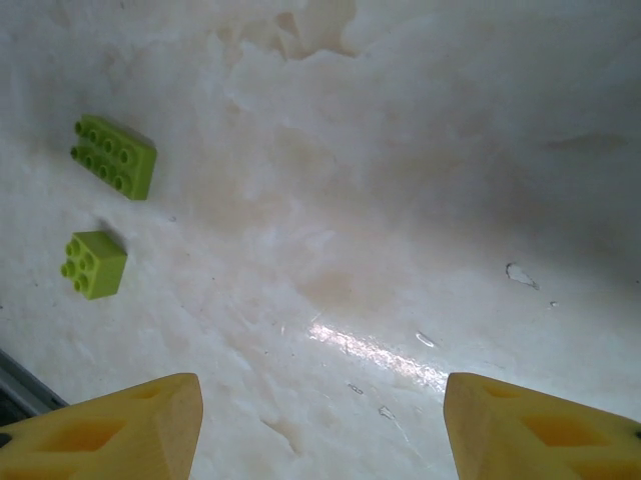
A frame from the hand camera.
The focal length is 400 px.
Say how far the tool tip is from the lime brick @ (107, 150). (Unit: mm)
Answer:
207
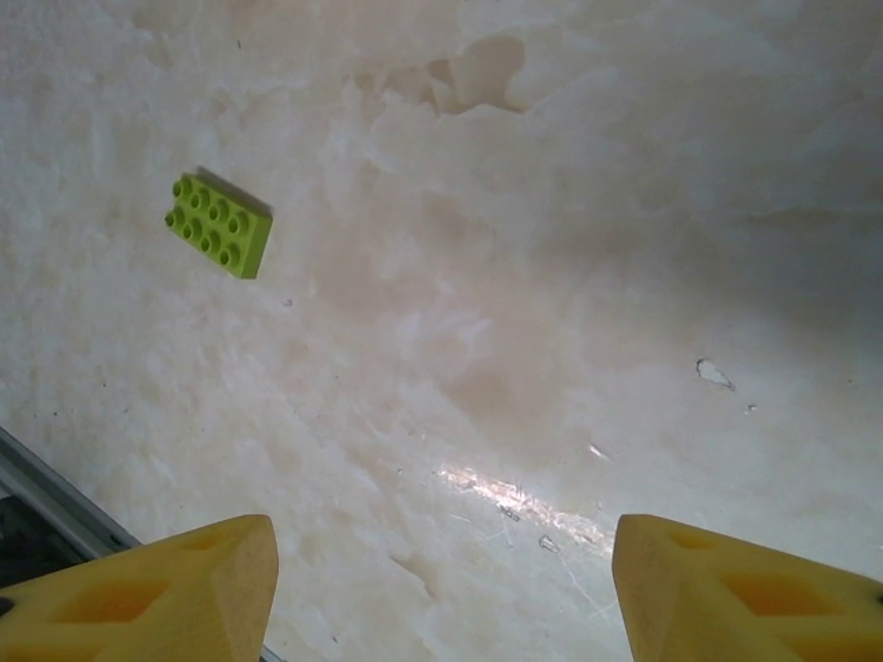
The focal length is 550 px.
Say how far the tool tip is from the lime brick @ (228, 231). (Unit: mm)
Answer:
205
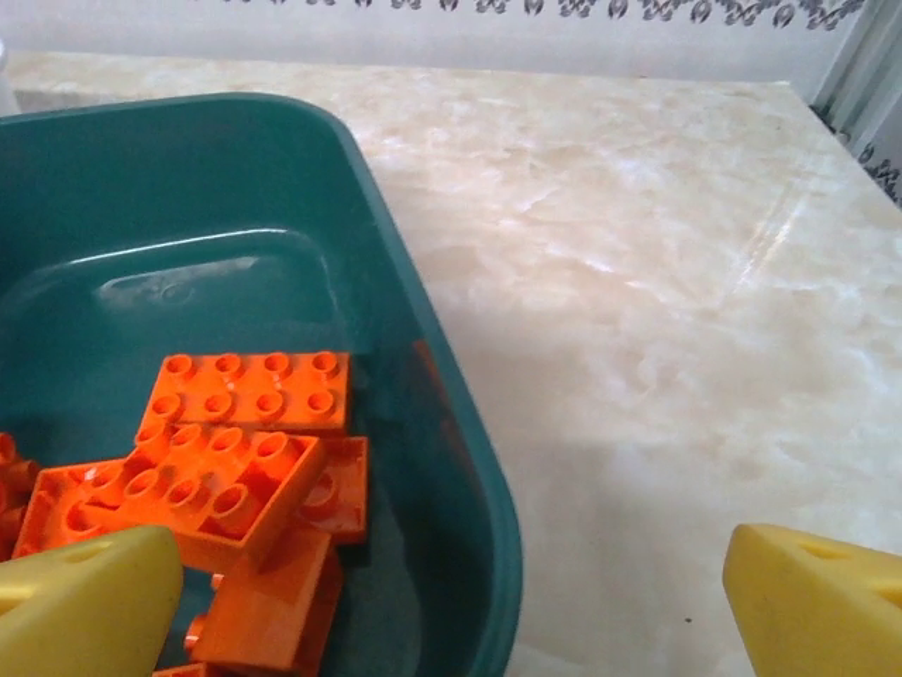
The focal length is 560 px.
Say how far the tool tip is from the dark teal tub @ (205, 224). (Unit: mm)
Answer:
213
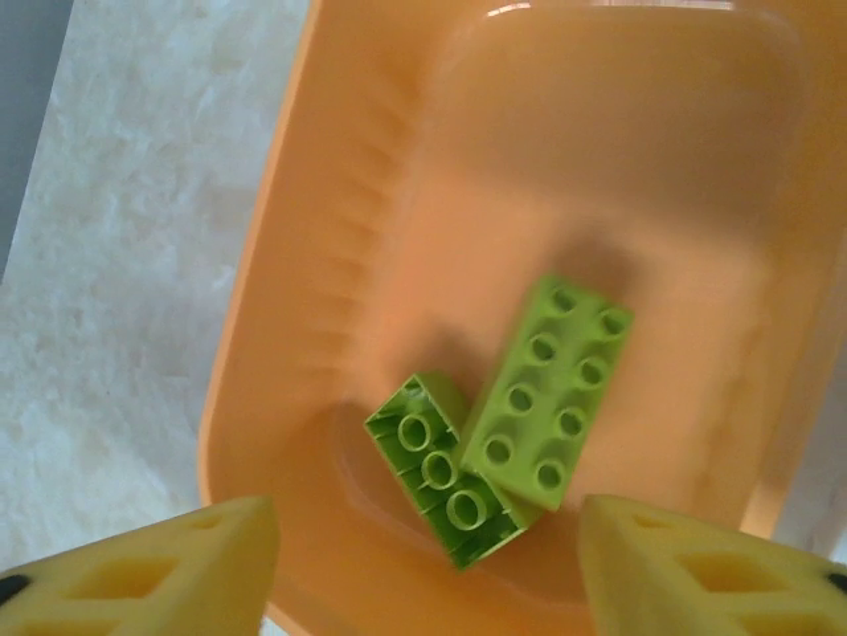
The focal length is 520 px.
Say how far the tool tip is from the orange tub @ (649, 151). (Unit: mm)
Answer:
149
